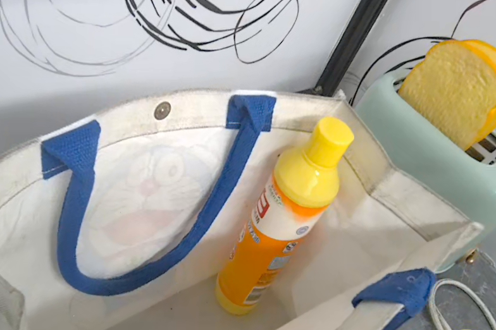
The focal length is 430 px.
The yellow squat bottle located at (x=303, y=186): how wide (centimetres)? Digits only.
4.9

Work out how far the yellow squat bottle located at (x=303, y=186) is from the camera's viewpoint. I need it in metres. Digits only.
0.323

